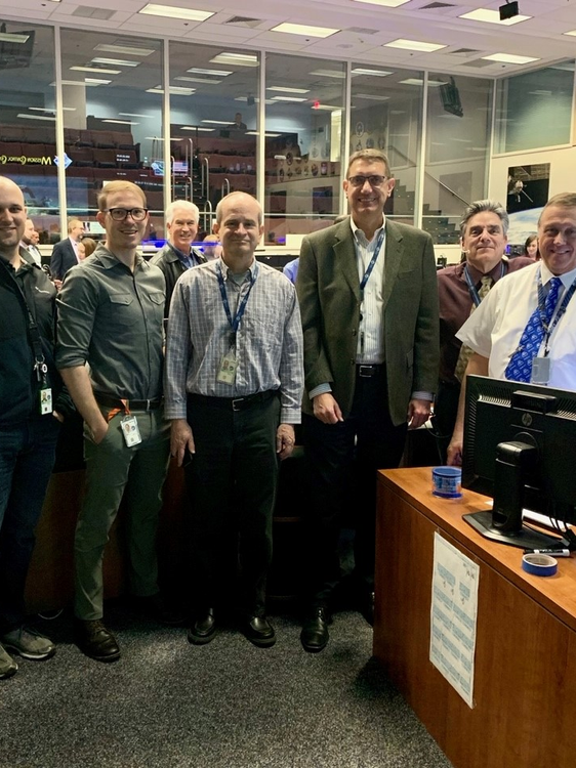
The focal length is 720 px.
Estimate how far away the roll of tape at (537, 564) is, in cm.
157.5
